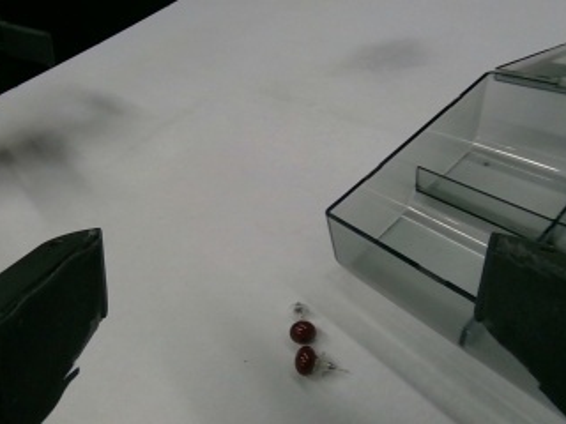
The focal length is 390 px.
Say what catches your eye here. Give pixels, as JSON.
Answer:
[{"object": "clear compartment box", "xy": [443, 219]}]

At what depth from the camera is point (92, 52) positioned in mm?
522

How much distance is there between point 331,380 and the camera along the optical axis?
0.510ft

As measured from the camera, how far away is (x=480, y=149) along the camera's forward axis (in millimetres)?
226

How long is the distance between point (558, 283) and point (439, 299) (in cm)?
6.8

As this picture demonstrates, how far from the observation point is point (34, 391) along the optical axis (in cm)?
5.7

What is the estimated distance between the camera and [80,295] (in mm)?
71

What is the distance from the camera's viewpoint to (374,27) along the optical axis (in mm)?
362

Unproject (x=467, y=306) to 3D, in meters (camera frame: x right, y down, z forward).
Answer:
(0.057, 0.029, 0.123)

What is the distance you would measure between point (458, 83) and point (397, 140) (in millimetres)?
70

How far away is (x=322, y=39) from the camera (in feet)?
1.217

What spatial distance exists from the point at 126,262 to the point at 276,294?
9.8 centimetres

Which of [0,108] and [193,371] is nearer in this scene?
[193,371]

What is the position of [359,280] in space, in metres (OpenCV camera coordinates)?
(0.036, 0.032, 0.185)

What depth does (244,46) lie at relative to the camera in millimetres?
406

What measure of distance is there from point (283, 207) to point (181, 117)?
0.520ft

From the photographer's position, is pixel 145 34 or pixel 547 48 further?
pixel 145 34
